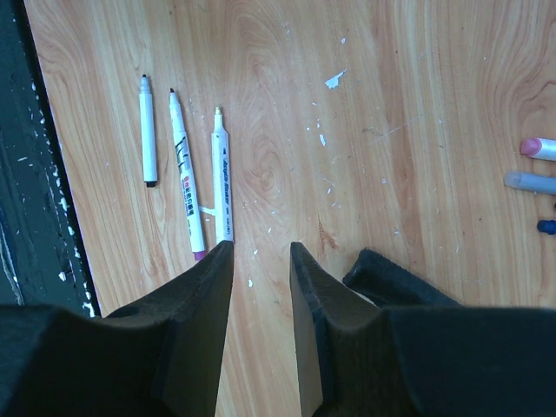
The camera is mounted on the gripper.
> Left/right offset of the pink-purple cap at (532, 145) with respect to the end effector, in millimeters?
179 to the right
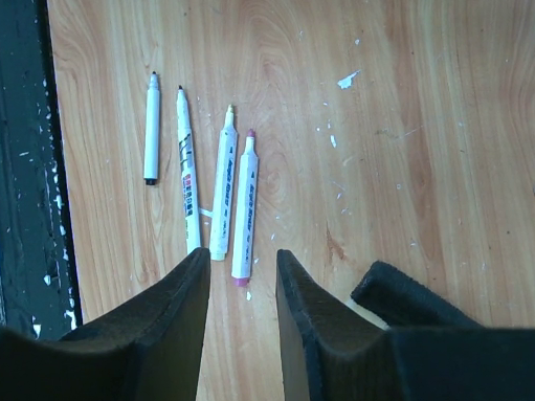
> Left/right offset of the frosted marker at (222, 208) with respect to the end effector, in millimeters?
20 to the left
